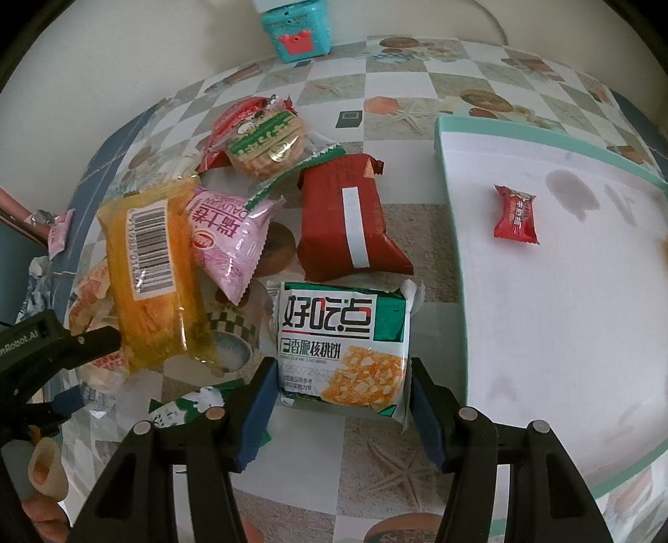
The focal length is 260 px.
Can you measure the surface at 417,355 to the surface at 174,398? Reply in plain English.
Just about 0.156 metres.

Please report the distance between the lens and the surface at 319,440. Reply in plain English.
0.114 metres from the camera.

How far away does the surface at 241,280 sit from the point where this was shot? Reply in plain English.
About 0.142 metres.

how much farther is the surface at 309,121 compared to the surface at 174,398
Reply in plain English.
Close to 0.063 metres.

